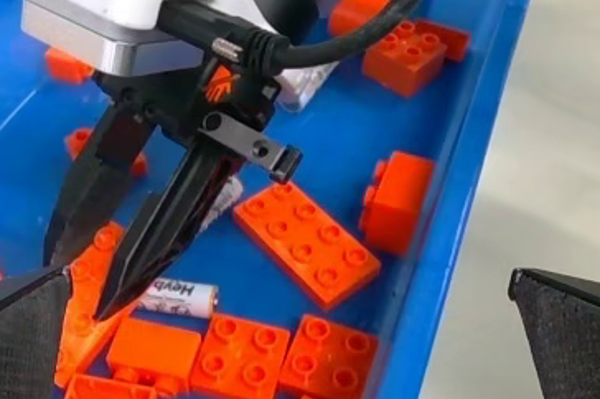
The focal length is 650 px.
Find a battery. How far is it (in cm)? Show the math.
Location: (170, 295)
Edges: (145, 292), (217, 304)
Apparent size = √((217 - 145)² + (304 - 292)²) = 73 px
Actual size ≈ 2.8 cm
Depth = focal length × actual size / apparent size = 650 × 2.8 / 73 = 24.9 cm
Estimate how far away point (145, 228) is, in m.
0.227
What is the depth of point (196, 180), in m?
0.223
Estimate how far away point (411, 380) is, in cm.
17.3
